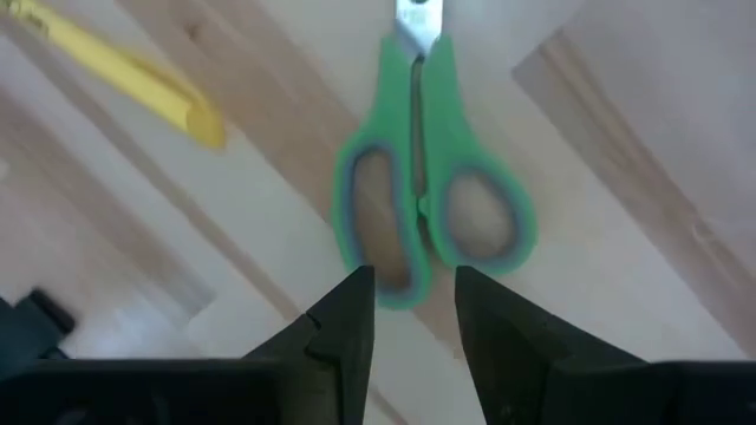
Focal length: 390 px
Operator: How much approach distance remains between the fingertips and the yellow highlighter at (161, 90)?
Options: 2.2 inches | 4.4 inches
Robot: 2.2 inches
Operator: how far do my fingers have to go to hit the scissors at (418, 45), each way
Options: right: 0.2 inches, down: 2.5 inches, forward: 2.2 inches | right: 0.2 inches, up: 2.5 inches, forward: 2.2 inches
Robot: right: 0.2 inches, up: 2.5 inches, forward: 2.2 inches
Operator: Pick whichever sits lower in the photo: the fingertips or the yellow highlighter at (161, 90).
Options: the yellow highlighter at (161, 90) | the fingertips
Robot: the fingertips
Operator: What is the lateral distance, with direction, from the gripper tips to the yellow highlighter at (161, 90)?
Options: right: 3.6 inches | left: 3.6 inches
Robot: left: 3.6 inches
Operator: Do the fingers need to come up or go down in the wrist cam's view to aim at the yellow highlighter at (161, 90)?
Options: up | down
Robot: up
